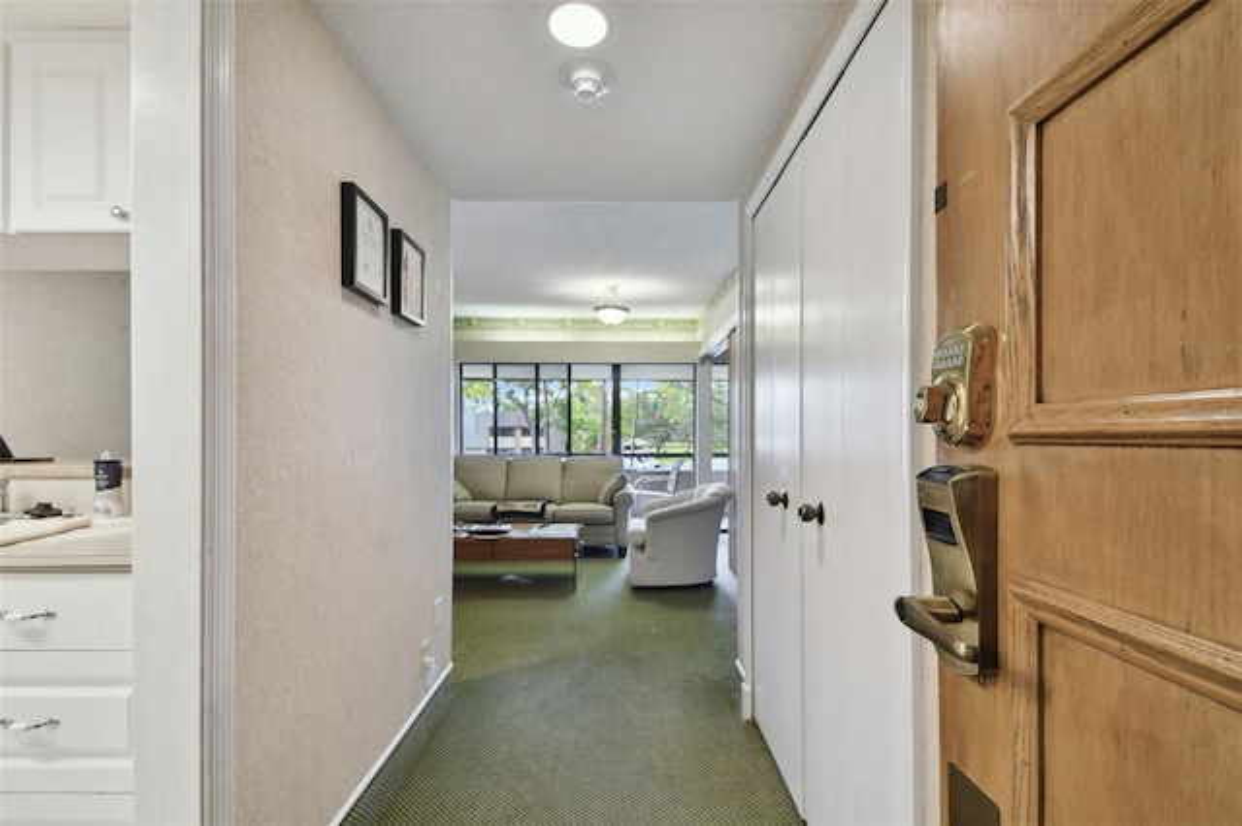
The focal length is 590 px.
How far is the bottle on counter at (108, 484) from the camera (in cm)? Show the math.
Edge pixels: (107, 451), (109, 517)
Physical size ≈ 18.2 cm
Size in the image = √((109 − 107)² + (517 − 451)²) = 66 px
Depth = focal length × physical size ÷ size in the image = 590 × 18.2 ÷ 66 = 162.7 cm
